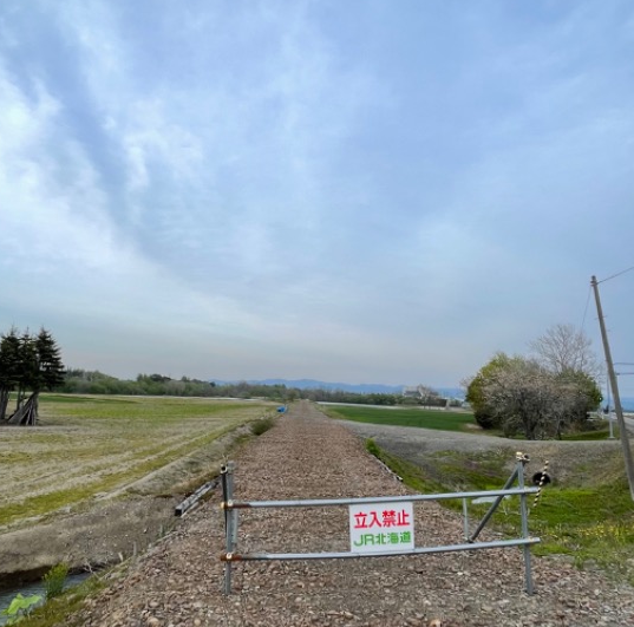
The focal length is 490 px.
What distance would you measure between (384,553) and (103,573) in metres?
5.13

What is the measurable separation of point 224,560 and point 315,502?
1154 mm

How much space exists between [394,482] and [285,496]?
425 cm

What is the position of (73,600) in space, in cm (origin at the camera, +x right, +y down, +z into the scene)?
(-304, 355, 610)

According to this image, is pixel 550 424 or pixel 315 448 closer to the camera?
pixel 315 448

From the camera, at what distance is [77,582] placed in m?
8.51

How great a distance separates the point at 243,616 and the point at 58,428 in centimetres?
3778

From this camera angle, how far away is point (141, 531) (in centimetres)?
1050

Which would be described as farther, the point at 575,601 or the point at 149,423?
the point at 149,423

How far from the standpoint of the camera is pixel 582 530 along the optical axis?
1003 centimetres

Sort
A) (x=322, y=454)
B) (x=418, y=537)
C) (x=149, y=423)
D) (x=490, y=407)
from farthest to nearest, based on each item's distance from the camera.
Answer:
1. (x=490, y=407)
2. (x=149, y=423)
3. (x=322, y=454)
4. (x=418, y=537)

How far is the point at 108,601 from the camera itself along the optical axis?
5877 millimetres

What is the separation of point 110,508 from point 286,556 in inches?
334

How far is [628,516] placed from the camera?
1489 cm

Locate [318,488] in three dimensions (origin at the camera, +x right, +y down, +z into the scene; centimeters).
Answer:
(-3, 495, 1429)

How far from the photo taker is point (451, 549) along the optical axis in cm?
565

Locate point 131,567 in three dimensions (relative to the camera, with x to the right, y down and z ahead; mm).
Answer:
(-2740, 3703, 7226)

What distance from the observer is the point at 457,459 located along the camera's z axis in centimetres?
3022

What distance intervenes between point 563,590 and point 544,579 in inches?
16.4

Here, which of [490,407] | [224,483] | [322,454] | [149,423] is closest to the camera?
[224,483]

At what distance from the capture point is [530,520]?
14.3m

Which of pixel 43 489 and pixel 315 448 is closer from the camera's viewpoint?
pixel 43 489

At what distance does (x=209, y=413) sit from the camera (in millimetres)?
64782
